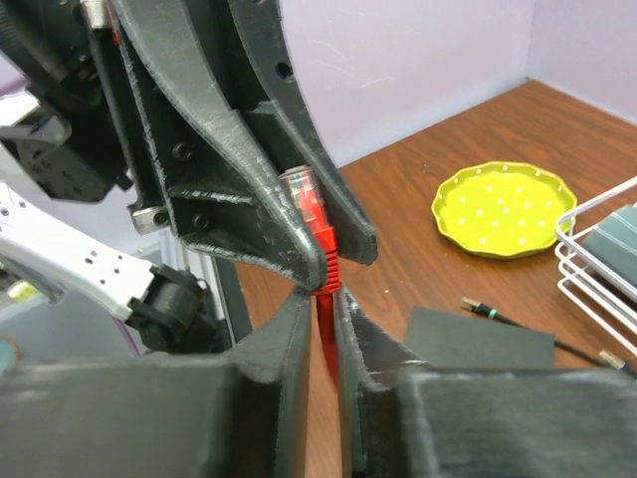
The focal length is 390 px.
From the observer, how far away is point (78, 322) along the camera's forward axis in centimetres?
66.2

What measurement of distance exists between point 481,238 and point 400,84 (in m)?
0.357

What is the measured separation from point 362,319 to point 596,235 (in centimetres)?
42.7

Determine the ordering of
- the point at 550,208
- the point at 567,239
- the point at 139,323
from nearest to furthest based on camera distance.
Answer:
1. the point at 567,239
2. the point at 139,323
3. the point at 550,208

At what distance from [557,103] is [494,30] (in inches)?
7.19

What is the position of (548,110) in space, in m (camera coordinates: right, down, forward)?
(0.414, -0.251, 0.720)

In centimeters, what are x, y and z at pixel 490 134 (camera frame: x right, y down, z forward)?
(30.1, -20.2, 71.6)

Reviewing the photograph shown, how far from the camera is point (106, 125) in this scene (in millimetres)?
247

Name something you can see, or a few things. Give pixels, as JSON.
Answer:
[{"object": "red cable", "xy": [323, 330]}]

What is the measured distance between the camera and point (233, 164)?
0.406 feet

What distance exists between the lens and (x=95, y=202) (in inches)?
10.74

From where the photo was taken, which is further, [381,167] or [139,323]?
[381,167]

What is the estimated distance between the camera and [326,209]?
0.133m

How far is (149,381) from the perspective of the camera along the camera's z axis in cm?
3.3

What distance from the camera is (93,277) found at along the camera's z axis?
42.4 cm

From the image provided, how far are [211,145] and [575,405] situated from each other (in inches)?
4.72

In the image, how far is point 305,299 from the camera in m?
0.125

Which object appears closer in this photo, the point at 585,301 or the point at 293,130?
the point at 293,130
